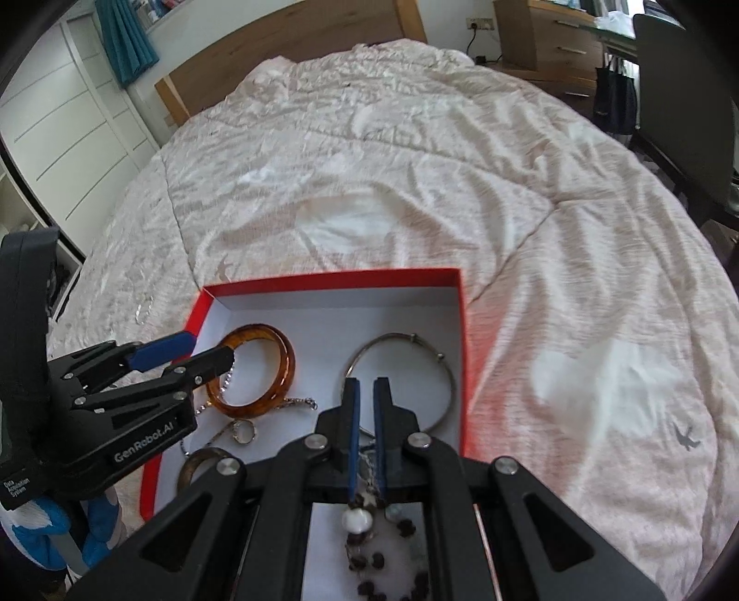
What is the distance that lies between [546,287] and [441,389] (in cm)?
9.3

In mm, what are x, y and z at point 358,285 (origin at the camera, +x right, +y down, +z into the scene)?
(-5, -17, 183)

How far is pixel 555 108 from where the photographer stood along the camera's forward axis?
0.282 meters

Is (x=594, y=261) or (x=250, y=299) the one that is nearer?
(x=594, y=261)

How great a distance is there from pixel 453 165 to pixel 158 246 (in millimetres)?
455

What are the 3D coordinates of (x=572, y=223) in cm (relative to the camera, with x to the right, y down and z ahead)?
(16.8, -7.2, 17.7)

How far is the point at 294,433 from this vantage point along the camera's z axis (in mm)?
166

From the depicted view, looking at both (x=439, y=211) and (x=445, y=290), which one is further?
(x=439, y=211)

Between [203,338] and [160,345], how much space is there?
51 mm

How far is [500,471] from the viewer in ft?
0.203

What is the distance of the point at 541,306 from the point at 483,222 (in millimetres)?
91

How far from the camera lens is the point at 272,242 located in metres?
0.272

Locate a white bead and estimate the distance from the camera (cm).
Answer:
[357, 520], 12.2 cm

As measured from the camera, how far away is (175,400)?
0.326ft

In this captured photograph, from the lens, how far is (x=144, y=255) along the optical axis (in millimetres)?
378

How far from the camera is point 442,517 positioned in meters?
0.048

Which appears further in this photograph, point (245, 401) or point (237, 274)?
point (237, 274)

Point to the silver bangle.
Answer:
(443, 370)

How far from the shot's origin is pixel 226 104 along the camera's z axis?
891 millimetres
